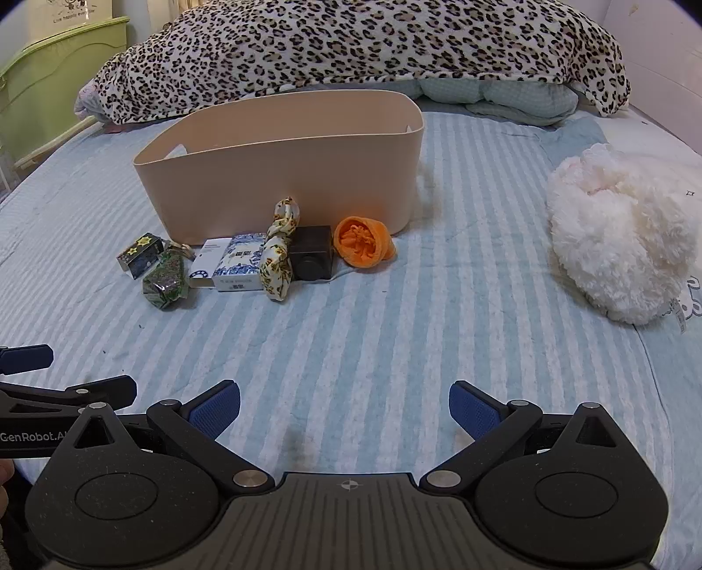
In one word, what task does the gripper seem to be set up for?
Tidying
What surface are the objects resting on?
A striped bed cover
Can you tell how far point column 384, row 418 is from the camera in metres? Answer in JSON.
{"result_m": 0.205}
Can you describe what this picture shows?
A two-jawed gripper faces a beige bin with a row of small boxes and colourful fabric-like items in front of it, with a fluffy white object to the right and leopard-print fabric behind.
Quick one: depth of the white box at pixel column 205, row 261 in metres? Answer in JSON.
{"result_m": 0.289}
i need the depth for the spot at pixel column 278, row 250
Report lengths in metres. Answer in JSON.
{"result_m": 0.244}
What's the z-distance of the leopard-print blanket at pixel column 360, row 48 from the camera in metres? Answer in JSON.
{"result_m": 0.513}
